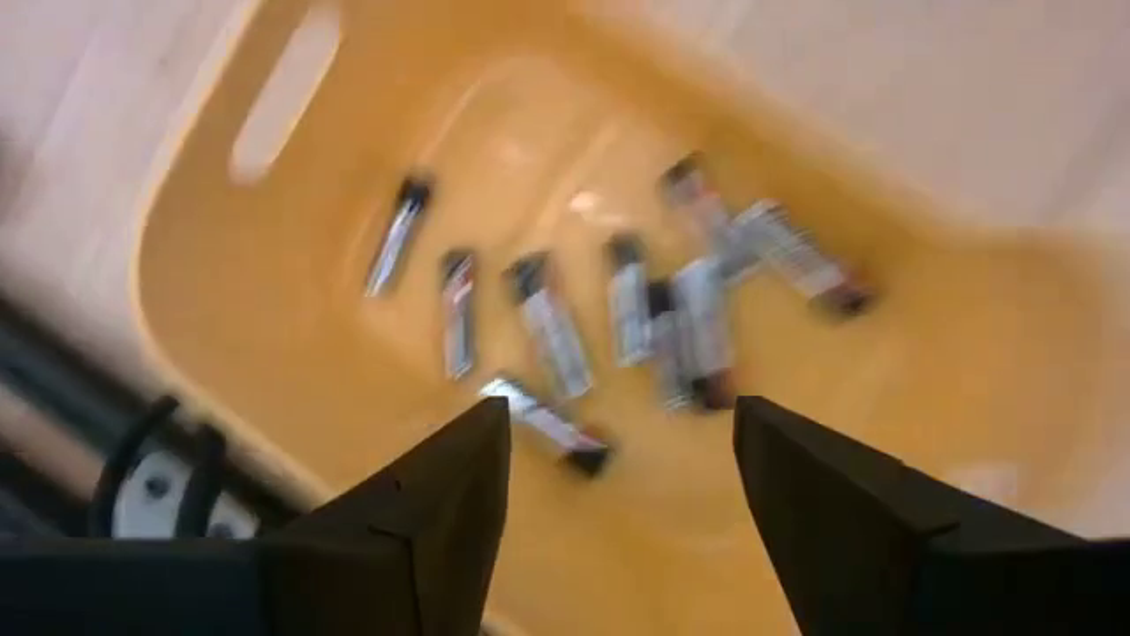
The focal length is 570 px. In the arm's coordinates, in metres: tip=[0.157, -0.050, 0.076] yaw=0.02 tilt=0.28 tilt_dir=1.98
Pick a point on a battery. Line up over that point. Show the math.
Battery: pixel (548, 318)
Spot straight below the gripper: (627, 355)
Offset right in the image ~ -0.028 m
Offset up in the image ~ 0.012 m
Image right, in the arm's axes = (cos(yaw), sin(yaw)) = (cos(0.02), sin(0.02)) = (1.000, 0.020)
Image up, in the arm's axes = (-sin(yaw), cos(yaw)) = (-0.020, 1.000)
Move = offset right * image right + offset up * image up = -0.028 * (1.000, 0.020) + 0.012 * (-0.020, 1.000) = (-0.028, 0.011) m
New position = tip + move = (0.157, -0.050) + (-0.028, 0.011) = (0.129, -0.039) m
Distance to move = sqrt((-0.028)**2 + 0.011**2) = 0.030 m
Lined up to begin with (within 0.02 m)? 0.030 >= 0.02, so no
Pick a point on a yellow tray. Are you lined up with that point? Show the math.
Yellow tray: pixel (504, 94)
Spot straight below the gripper: (627, 355)
Offset right in the image ~ -0.043 m
Offset up in the image ~ 0.090 m
Image right, in the arm's axes = (cos(yaw), sin(yaw)) = (cos(0.02), sin(0.02)) = (1.000, 0.020)
Image up, in the arm's axes = (-sin(yaw), cos(yaw)) = (-0.020, 1.000)
Move = offset right * image right + offset up * image up = -0.043 * (1.000, 0.020) + 0.090 * (-0.020, 1.000) = (-0.045, 0.089) m
New position = tip + move = (0.157, -0.050) + (-0.045, 0.089) = (0.112, 0.039) m
Distance to move = sqrt((-0.045)**2 + 0.089**2) = 0.100 m
Lined up (within 0.02 m)? 0.100 >= 0.02, so no
